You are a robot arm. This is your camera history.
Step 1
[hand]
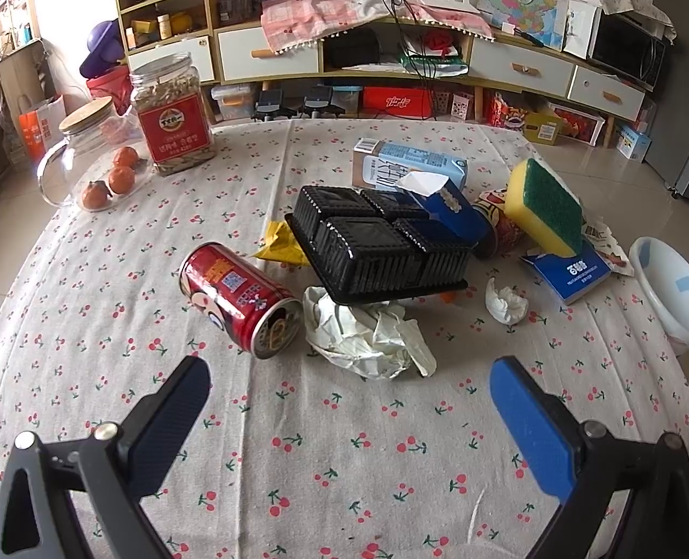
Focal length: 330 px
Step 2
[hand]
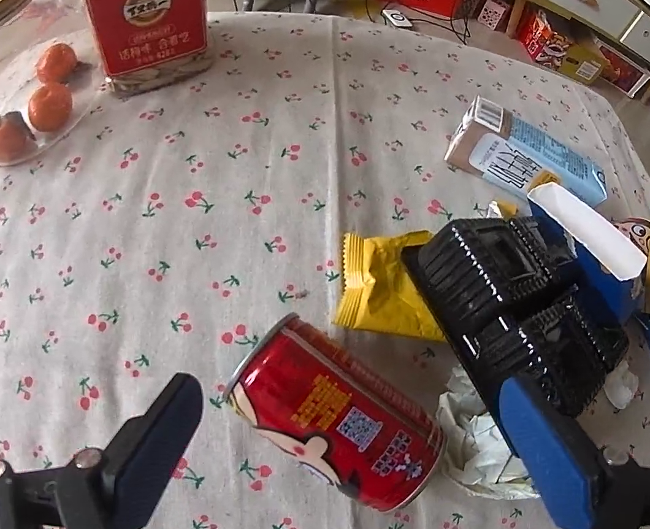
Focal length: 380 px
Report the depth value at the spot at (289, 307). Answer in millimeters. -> 199 mm
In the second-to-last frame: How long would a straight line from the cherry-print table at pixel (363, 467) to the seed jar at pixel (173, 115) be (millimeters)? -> 418 mm
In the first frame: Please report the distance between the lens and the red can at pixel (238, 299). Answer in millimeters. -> 203 mm
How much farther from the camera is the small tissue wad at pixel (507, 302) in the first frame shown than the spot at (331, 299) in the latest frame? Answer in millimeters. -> 45 mm
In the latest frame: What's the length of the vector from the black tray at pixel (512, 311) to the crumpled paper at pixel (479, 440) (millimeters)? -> 60 mm
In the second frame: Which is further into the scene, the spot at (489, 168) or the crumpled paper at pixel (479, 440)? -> the spot at (489, 168)
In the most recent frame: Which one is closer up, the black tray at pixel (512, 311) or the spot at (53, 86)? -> the black tray at pixel (512, 311)
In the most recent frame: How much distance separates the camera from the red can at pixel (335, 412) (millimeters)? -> 132 mm
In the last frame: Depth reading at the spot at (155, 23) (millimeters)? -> 204 mm
